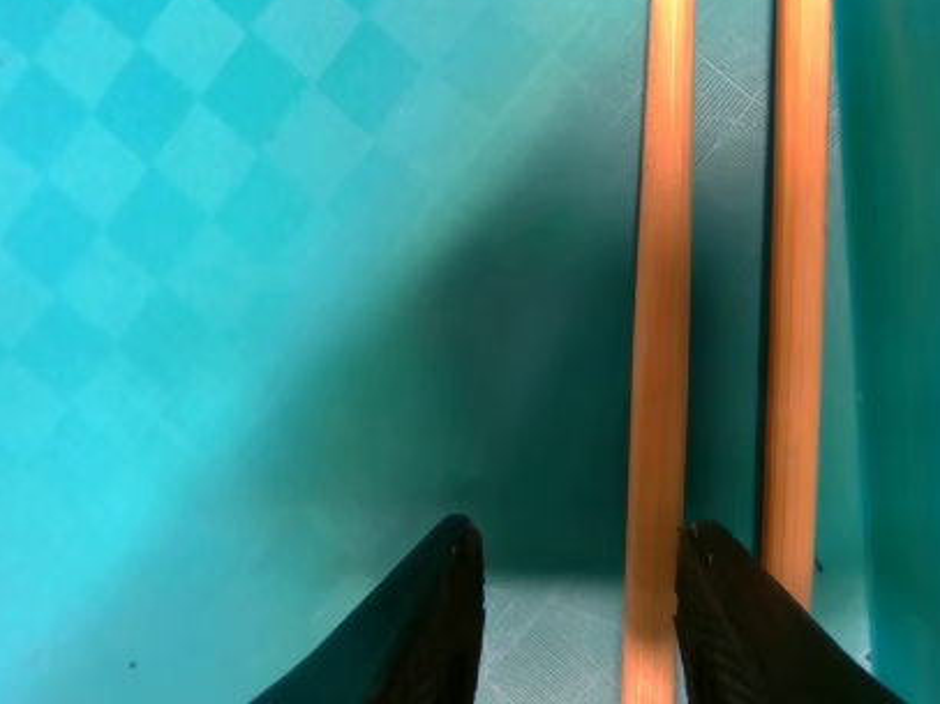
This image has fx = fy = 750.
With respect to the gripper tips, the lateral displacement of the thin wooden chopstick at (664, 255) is 1 centimetre to the right.
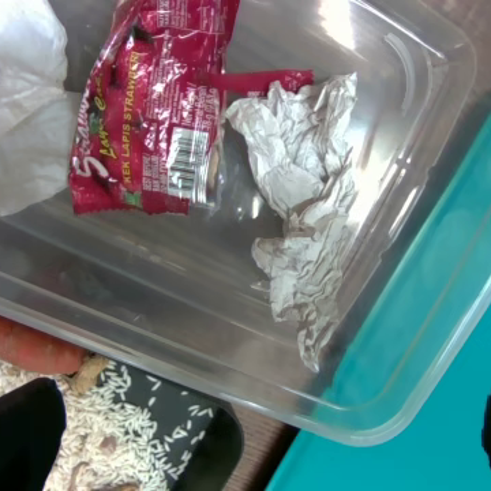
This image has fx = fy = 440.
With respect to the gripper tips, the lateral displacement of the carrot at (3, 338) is 13 centimetres to the left.
